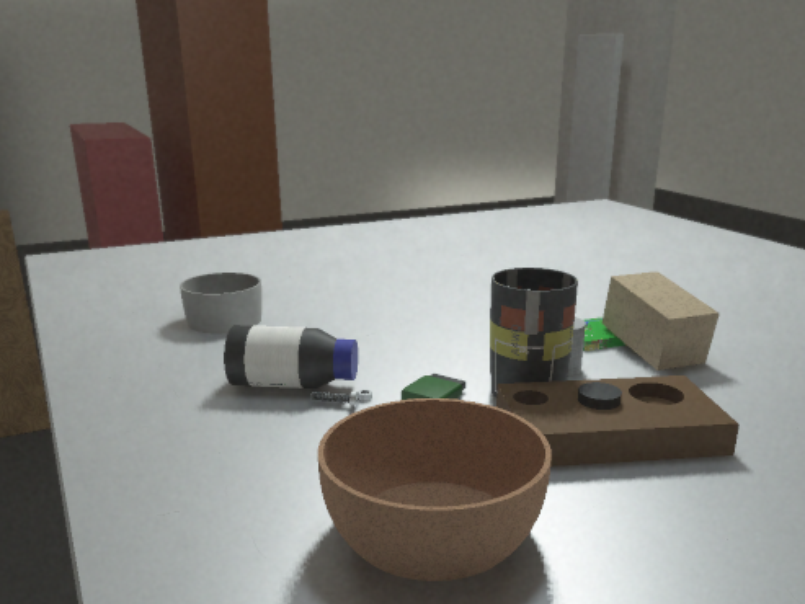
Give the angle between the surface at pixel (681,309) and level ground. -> 10°
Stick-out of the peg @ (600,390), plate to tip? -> 0.3 inches
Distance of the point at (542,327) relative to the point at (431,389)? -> 3.5 inches
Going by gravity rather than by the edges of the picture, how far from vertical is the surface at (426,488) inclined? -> 88°
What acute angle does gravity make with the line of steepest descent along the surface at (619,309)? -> 0°
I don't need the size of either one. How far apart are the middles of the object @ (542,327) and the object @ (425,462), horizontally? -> 7.5 inches
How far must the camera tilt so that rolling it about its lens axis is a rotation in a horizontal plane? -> 72°
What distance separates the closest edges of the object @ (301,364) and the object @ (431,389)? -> 1.5 inches
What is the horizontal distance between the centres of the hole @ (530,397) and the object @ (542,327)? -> 2.4 inches
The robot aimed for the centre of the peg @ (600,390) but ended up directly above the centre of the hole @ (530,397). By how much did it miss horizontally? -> 1.7 inches
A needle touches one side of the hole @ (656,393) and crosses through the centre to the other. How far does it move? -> 1.4 inches
